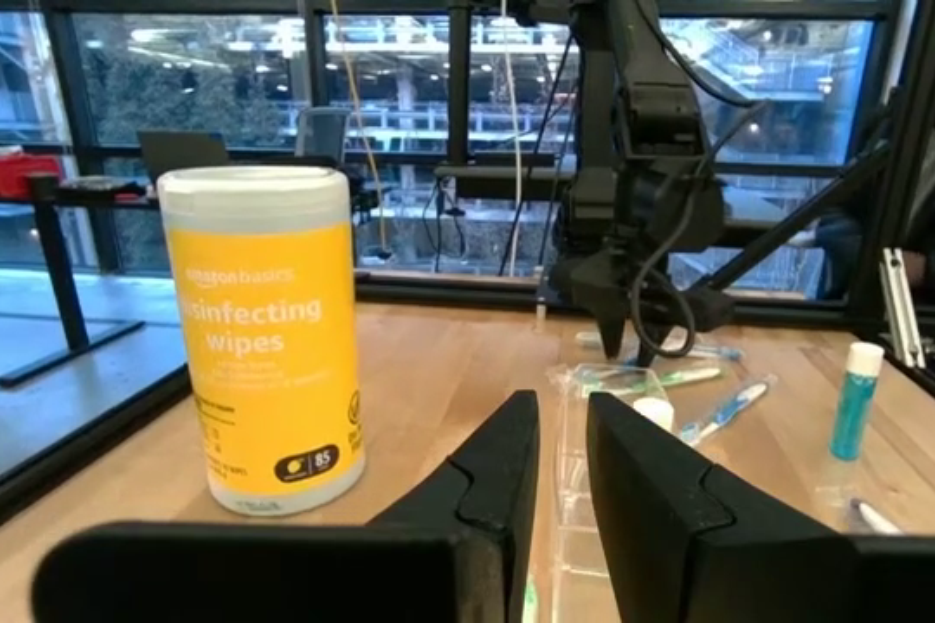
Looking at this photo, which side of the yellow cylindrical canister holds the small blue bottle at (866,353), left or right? right
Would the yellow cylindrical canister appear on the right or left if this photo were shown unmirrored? left
